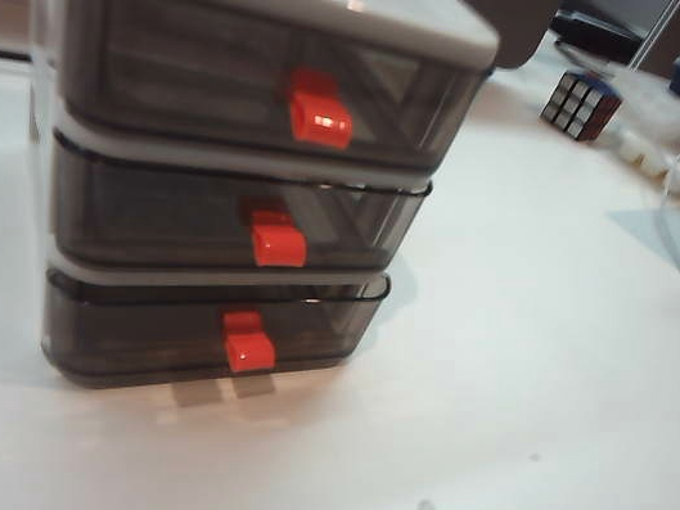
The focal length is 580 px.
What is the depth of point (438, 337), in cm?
32.7
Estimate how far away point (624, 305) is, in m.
0.442
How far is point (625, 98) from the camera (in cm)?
70.0
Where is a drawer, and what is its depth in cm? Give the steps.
Pixel: (238, 180)
Endpoints: (50, 195), (398, 245)
Size in the image = sqrt((398 - 50)^2 + (245 - 195)^2) = 352 px
True size ≈ 12.8 cm
Distance from the camera = focal length * true size / size in the image = 580 * 12.8 / 352 = 21.1 cm
